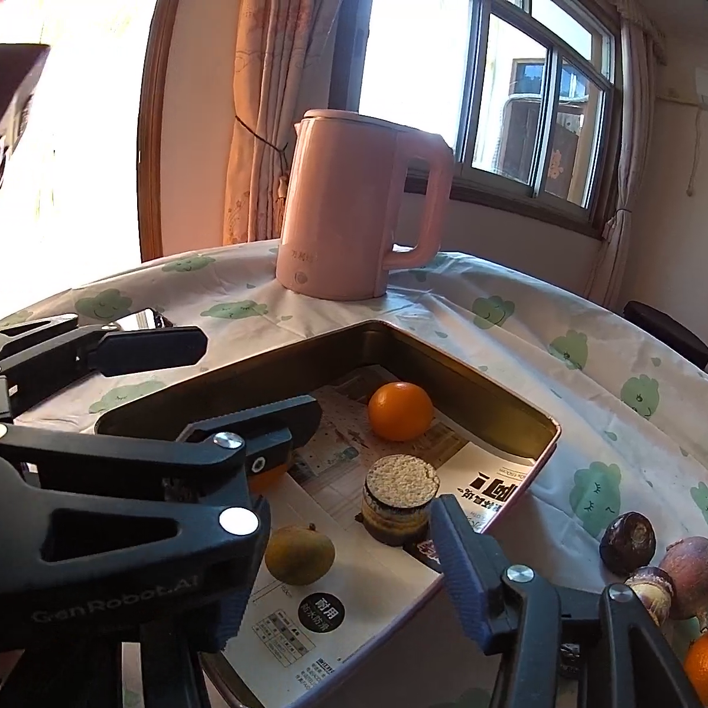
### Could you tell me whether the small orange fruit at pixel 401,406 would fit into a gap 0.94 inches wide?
No.

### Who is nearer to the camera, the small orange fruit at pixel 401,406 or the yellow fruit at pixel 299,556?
yellow fruit

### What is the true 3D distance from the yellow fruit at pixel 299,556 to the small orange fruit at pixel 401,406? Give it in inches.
4.1

